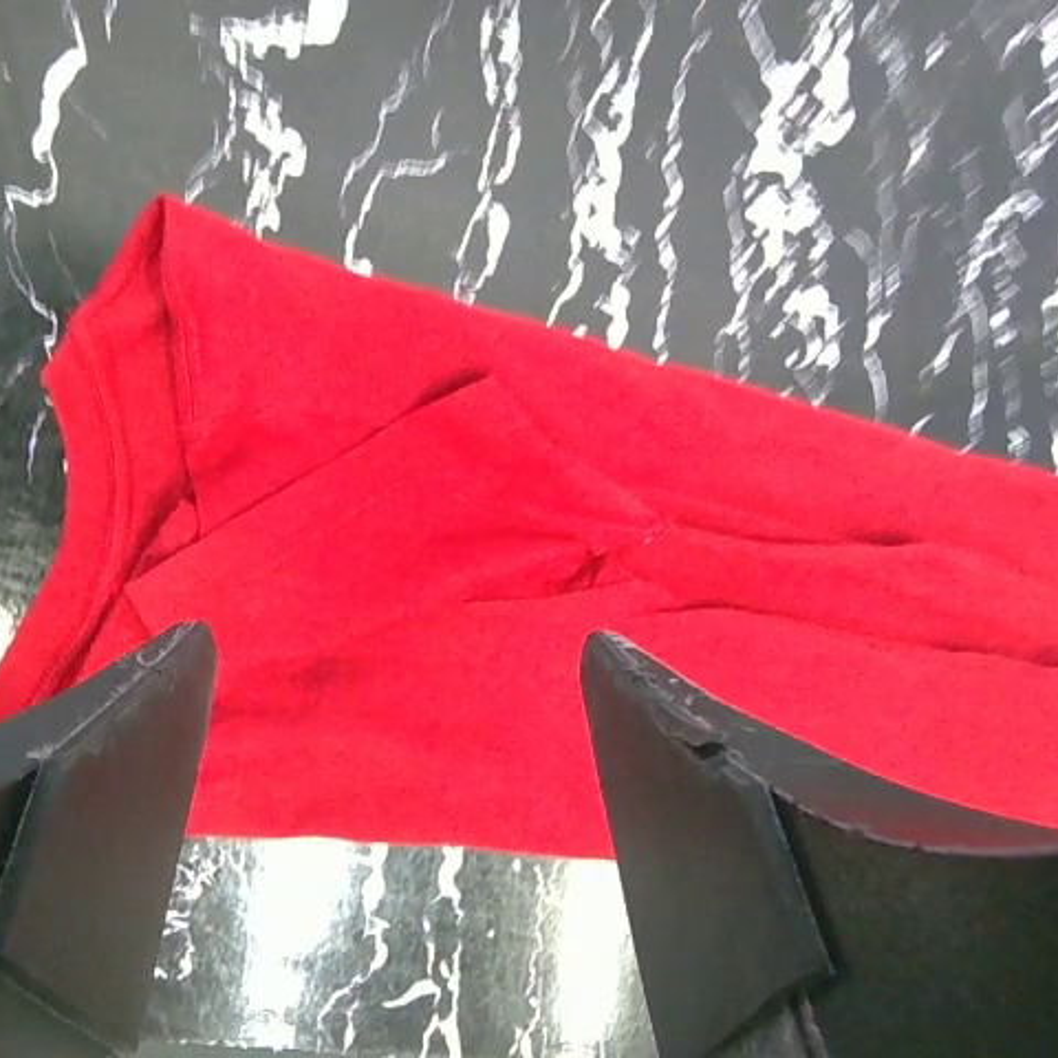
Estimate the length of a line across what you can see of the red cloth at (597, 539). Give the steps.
Actual span: about 23.2 cm
Opposite edges: (502, 847), (652, 365)
Span in the image = sqrt((652 - 502)^2 + (847 - 365)^2) = 505 px
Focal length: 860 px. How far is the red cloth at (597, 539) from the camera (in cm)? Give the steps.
Depth = focal length * actual span / span in the image = 860 * 23.2 / 505 = 39.5 cm
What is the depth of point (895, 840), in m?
0.06
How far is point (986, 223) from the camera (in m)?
0.50
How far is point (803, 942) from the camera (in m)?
0.07
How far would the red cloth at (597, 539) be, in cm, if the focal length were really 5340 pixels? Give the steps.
Depth = focal length * actual span / span in the image = 5340 * 23.2 / 505 = 245.3 cm
